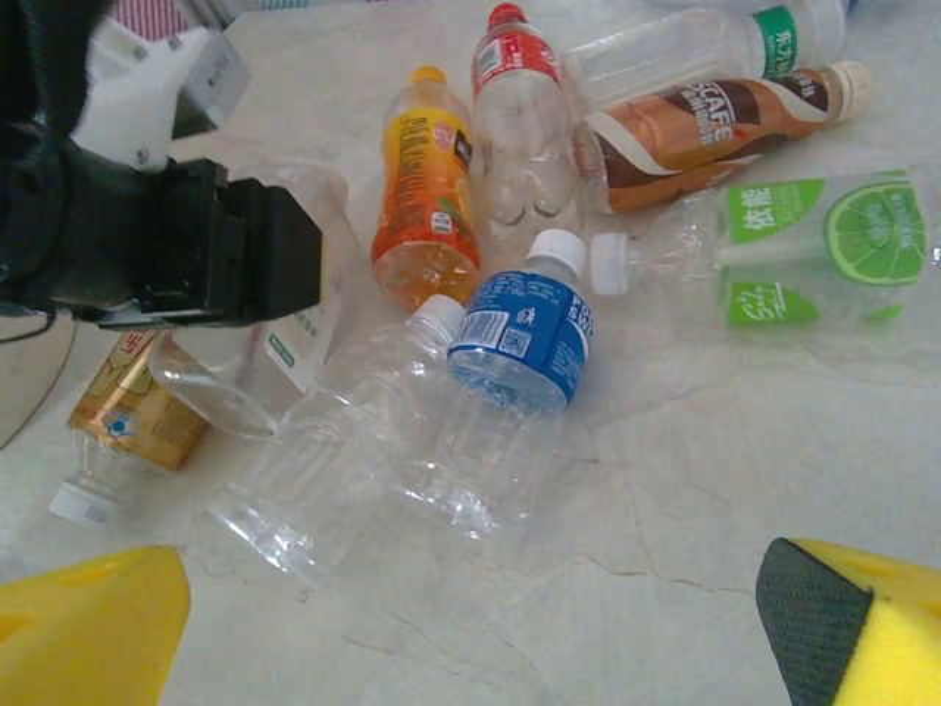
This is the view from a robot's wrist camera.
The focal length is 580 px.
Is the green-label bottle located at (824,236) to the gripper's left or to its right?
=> Right, as far as I can tell.
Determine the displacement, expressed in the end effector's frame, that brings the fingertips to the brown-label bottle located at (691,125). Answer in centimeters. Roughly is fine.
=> Shift 12 centimeters to the right, 5 centimeters up and 26 centimeters forward.
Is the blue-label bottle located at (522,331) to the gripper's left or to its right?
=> It's right for the blue-label bottle located at (522,331).
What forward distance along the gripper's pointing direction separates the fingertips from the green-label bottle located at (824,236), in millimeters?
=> I'd say 176 millimeters.
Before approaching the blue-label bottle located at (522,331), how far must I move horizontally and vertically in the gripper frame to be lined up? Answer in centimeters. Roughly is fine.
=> Aligning the claw with the blue-label bottle located at (522,331) in the tool frame takes 2 centimeters to the right and 3 centimeters down.
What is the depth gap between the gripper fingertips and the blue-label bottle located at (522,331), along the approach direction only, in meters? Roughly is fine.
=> 0.17 meters ahead.
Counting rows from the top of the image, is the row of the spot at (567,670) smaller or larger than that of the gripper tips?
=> The row number is larger for the spot at (567,670).
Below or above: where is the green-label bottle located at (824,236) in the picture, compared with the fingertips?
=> The green-label bottle located at (824,236) appears above the fingertips in the picture.
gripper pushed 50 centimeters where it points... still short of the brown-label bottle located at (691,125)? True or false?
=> false
